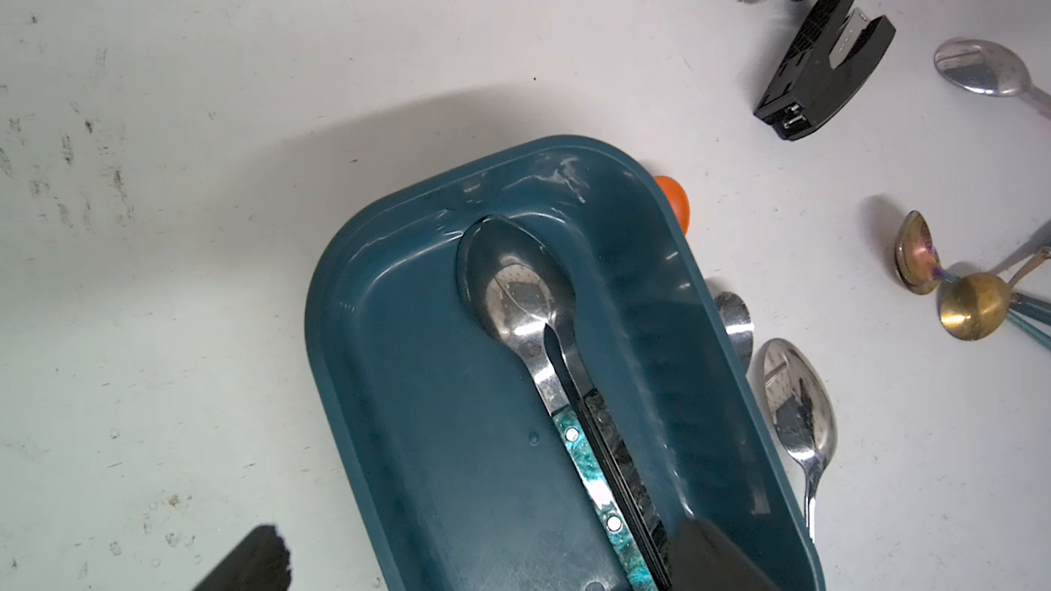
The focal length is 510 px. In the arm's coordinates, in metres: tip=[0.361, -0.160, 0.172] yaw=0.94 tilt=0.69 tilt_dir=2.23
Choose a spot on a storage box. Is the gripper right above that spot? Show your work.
Storage box: pixel (435, 441)
Going straight down, the gripper lands at: (415, 435)
Error right in the picture ≈ 0.010 m
Error up in the picture ≈ -0.003 m
Picture right, in the arm's axes = (cos(yaw), sin(yaw)) = (cos(0.94), sin(0.94)) = (0.590, 0.808)
Picture up, in the arm's axes = (-sin(yaw), cos(yaw)) = (-0.808, 0.590)
Move = error right · picture right + error up · picture up = 0.010 · (0.590, 0.808) + (-0.003) · (-0.808, 0.590) = (0.008, 0.006) m
Target = tip + move = (0.361, -0.160) + (0.008, 0.006) = (0.369, -0.154) m
Length of the move = √(0.008² + 0.006²) = 0.010 m
Lined up (within 0.02 m)? 0.010 < 0.02, so yes
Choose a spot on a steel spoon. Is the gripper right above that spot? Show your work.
Steel spoon: pixel (514, 290)
Going straight down, the gripper lands at: (415, 435)
Error right in the picture ≈ 0.046 m
Error up in the picture ≈ 0.066 m
Picture right, in the arm's axes = (cos(yaw), sin(yaw)) = (cos(0.94), sin(0.94)) = (0.590, 0.808)
Picture up, in the arm's axes = (-sin(yaw), cos(yaw)) = (-0.808, 0.590)
Move = error right · picture right + error up · picture up = 0.046 · (0.590, 0.808) + 0.066 · (-0.808, 0.590) = (-0.026, 0.076) m
Target = tip + move = (0.361, -0.160) + (-0.026, 0.076) = (0.335, -0.084) m
Length of the move = √((-0.026)² + 0.076²) = 0.080 m
Lined up (within 0.02 m)? 0.080 ≥ 0.02, so no
